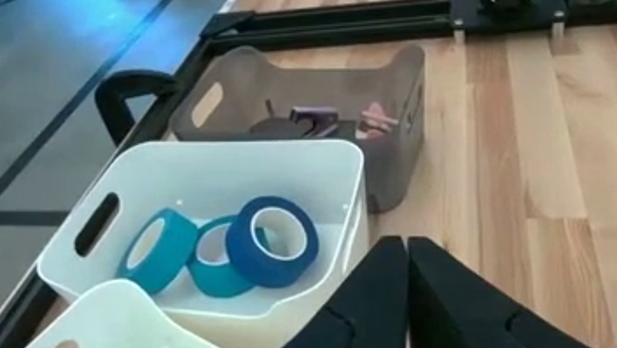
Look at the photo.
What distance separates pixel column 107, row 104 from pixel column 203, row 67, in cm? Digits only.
12.0
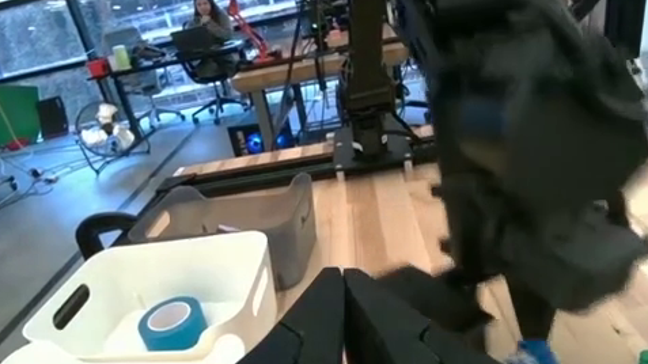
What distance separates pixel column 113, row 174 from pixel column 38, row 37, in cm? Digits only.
178.0
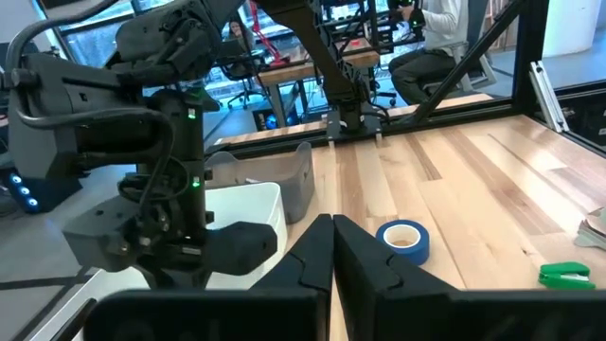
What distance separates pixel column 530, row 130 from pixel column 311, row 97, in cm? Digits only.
284.6
